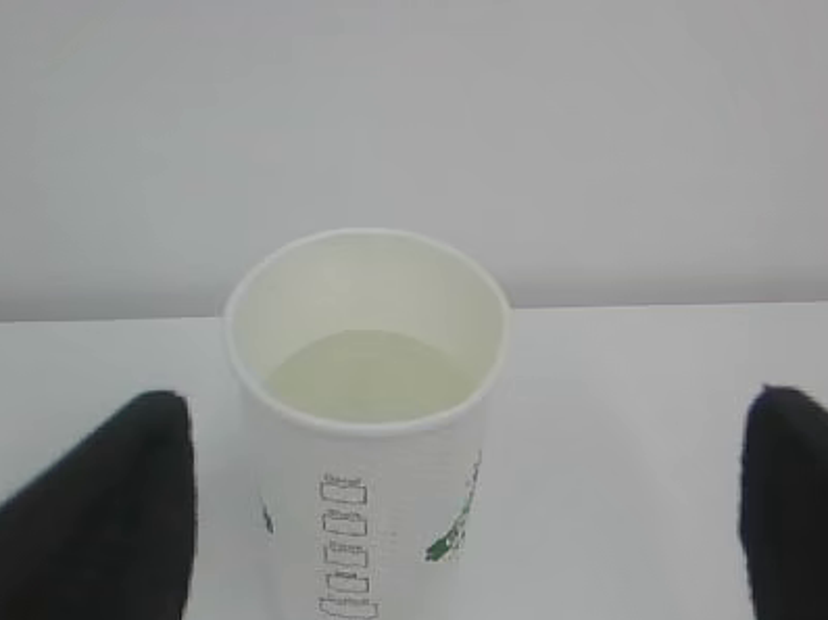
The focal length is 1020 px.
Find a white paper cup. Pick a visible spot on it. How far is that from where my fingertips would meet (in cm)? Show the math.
Where the fingertips would meet: pixel (467, 465), depth ≈ 12.0 cm
White paper cup: pixel (361, 502), depth ≈ 26.3 cm
Forward = object depth − fingertip depth = 26.3 − 12.0 = 14.3 cm
Right of the fingertips ≈ -2.4 cm
Down from the fingertips ≈ 4.7 cm
Distance = √(forward² + right² + down²) = √(14.3² + (-2.4)² + 4.7²) = 15.2 cm
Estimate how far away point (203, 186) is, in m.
0.450
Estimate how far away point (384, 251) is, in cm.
31.9
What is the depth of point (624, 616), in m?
0.337
